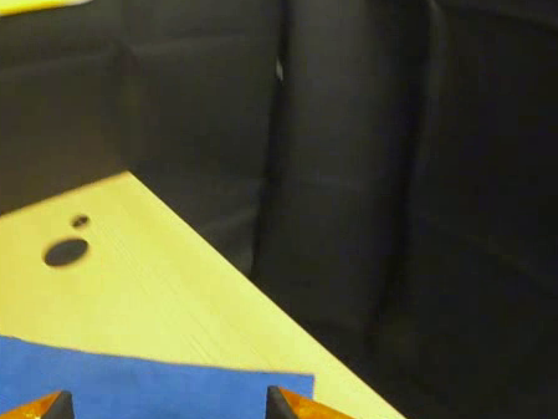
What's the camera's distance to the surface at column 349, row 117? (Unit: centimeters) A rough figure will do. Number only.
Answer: 57
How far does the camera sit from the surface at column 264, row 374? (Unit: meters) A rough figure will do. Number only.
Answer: 0.25
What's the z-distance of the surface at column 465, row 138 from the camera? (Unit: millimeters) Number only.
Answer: 461
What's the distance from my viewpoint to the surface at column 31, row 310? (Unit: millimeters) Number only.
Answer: 298
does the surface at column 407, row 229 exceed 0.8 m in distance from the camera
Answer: No
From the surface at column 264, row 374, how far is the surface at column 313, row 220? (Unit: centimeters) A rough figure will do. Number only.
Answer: 45
